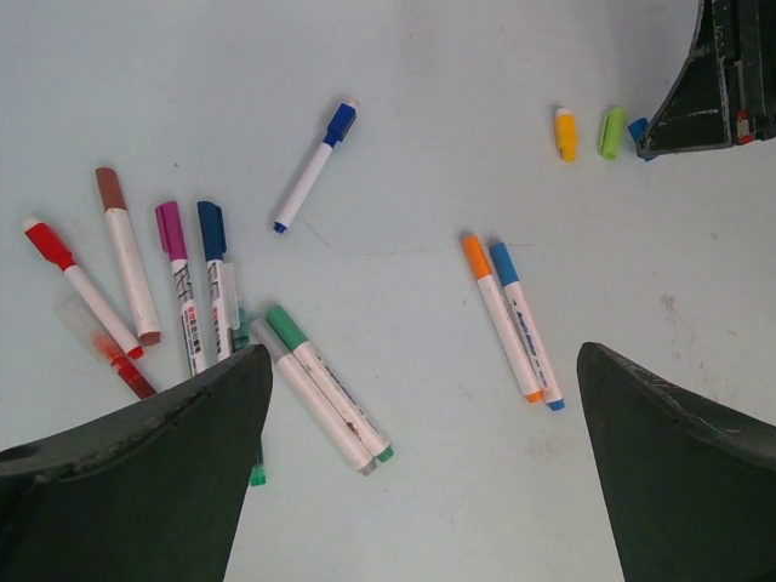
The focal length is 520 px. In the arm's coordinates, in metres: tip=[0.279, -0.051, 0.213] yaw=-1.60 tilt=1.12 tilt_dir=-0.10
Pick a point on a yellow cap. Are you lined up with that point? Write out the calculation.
Yellow cap: pixel (566, 140)
Going straight down, the gripper lands at: (386, 389)
Error right in the picture ≈ 0.133 m
Error up in the picture ≈ 0.185 m
Picture right, in the arm's axes = (cos(yaw), sin(yaw)) = (cos(-1.60), sin(-1.60)) = (-0.029, -1.000)
Picture up, in the arm's axes = (-sin(yaw), cos(yaw)) = (1.000, -0.029)
Move = error right * picture right + error up * picture up = 0.133 * (-0.029, -1.000) + 0.185 * (1.000, -0.029) = (0.181, -0.138) m
Goal = tip + move = (0.279, -0.051) + (0.181, -0.138) = (0.460, -0.189) m
Distance to move = sqrt(0.181^2 + (-0.138)^2) = 0.228 m
Lined up (within 0.02 m)? 0.228 >= 0.02, so no
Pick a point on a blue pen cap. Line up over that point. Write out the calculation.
Blue pen cap: pixel (209, 212)
Going straight down, the gripper lands at: (386, 389)
Error right in the picture ≈ -0.118 m
Error up in the picture ≈ 0.113 m
Picture right, in the arm's axes = (cos(yaw), sin(yaw)) = (cos(-1.60), sin(-1.60)) = (-0.029, -1.000)
Picture up, in the arm's axes = (-sin(yaw), cos(yaw)) = (1.000, -0.029)
Move = error right * picture right + error up * picture up = -0.118 * (-0.029, -1.000) + 0.113 * (1.000, -0.029) = (0.116, 0.115) m
Goal = tip + move = (0.279, -0.051) + (0.116, 0.115) = (0.395, 0.064) m
Distance to move = sqrt(0.116^2 + 0.115^2) = 0.163 m
Already lined up (within 0.02 m)? 0.163 >= 0.02, so no
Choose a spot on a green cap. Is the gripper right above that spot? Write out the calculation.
Green cap: pixel (277, 318)
Going straight down, the gripper lands at: (386, 389)
Error right in the picture ≈ -0.072 m
Error up in the picture ≈ 0.045 m
Picture right, in the arm's axes = (cos(yaw), sin(yaw)) = (cos(-1.60), sin(-1.60)) = (-0.029, -1.000)
Picture up, in the arm's axes = (-sin(yaw), cos(yaw)) = (1.000, -0.029)
Move = error right * picture right + error up * picture up = -0.072 * (-0.029, -1.000) + 0.045 * (1.000, -0.029) = (0.047, 0.071) m
Goal = tip + move = (0.279, -0.051) + (0.047, 0.071) = (0.326, 0.020) m
Distance to move = sqrt(0.047^2 + 0.071^2) = 0.085 m
Lined up (within 0.02 m)? 0.085 >= 0.02, so no
